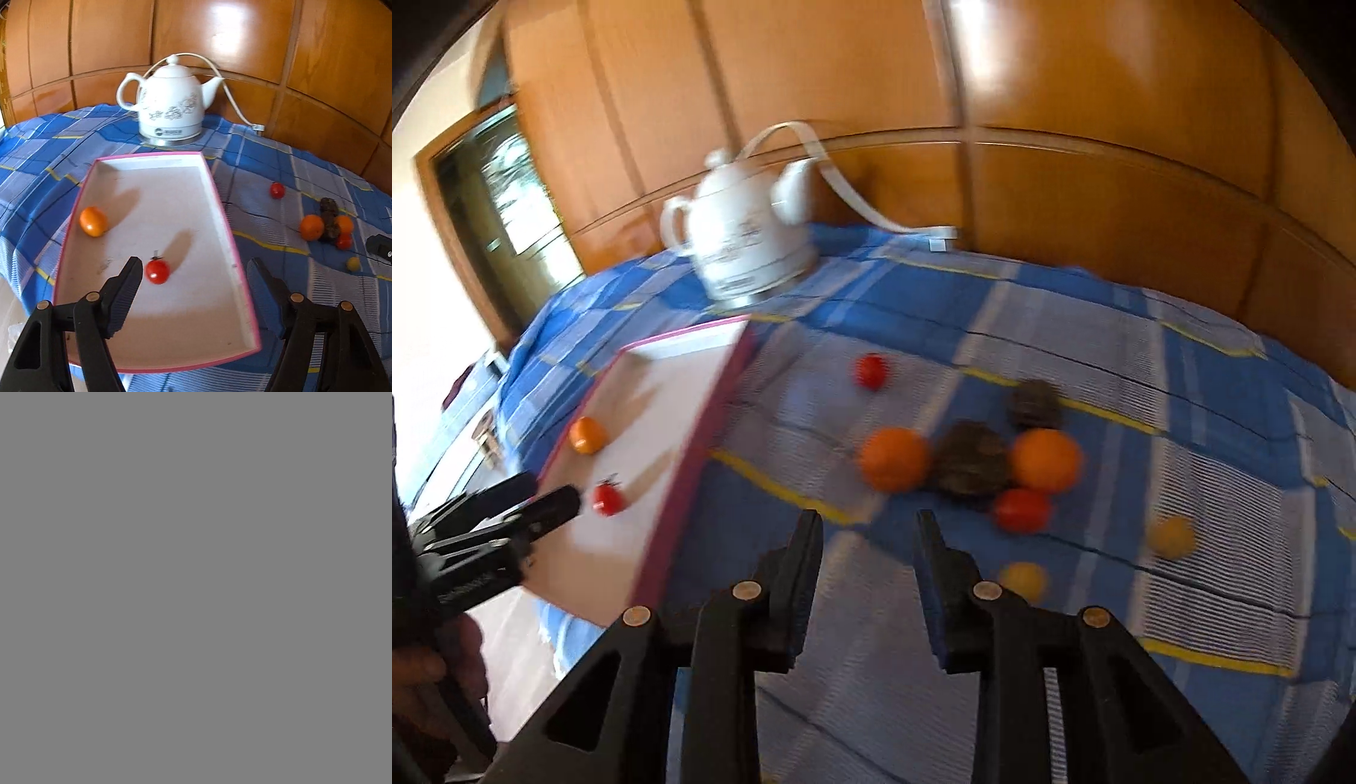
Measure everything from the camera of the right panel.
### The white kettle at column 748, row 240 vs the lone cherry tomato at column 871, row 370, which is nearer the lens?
That's the lone cherry tomato.

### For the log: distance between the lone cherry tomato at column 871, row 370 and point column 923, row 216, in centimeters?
Best guess: 30.3 cm.

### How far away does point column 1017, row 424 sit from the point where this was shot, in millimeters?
Estimated at 243 mm.

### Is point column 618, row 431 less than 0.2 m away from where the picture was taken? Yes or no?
no

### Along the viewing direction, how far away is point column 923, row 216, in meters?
Roughly 0.446 m.

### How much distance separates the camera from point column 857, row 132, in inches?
Roughly 15.2 in from the viewpoint.

